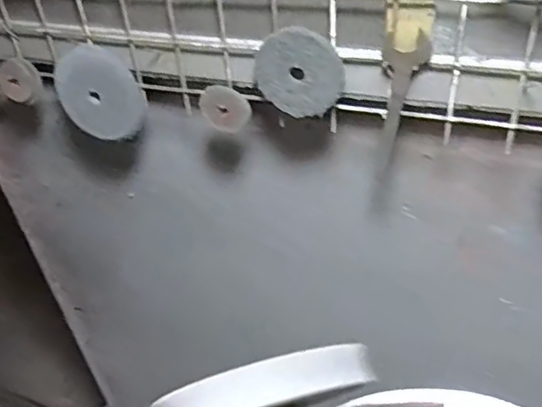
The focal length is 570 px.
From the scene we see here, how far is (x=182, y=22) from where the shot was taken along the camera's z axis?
0.570m

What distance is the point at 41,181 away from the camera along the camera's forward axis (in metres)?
0.839

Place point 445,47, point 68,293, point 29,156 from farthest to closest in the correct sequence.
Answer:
point 68,293
point 29,156
point 445,47

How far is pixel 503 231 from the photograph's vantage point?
0.662 meters

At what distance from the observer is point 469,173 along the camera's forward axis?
2.026ft

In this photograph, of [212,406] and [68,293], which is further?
[68,293]

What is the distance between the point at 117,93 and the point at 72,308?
552 millimetres

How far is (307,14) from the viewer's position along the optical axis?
0.522 metres

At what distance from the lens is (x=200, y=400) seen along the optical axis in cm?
35.2

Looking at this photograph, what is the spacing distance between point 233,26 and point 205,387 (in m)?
0.351

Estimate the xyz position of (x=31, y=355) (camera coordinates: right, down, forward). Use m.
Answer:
(-0.771, 0.490, 1.832)

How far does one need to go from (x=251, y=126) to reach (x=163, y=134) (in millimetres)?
112

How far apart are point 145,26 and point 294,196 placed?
28.6cm

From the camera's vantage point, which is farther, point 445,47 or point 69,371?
point 69,371

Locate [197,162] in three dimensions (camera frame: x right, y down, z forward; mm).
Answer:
(-95, -53, 739)

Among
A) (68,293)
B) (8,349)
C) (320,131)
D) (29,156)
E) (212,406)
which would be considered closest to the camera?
(212,406)

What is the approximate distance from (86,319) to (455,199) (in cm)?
72.9

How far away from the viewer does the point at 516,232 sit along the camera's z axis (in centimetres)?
65.7

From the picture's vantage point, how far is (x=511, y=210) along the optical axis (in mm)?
633

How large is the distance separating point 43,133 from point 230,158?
0.888 feet

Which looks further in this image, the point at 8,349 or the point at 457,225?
the point at 8,349

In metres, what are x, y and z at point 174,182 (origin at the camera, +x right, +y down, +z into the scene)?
(-0.135, -0.029, 0.795)

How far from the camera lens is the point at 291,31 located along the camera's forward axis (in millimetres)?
520
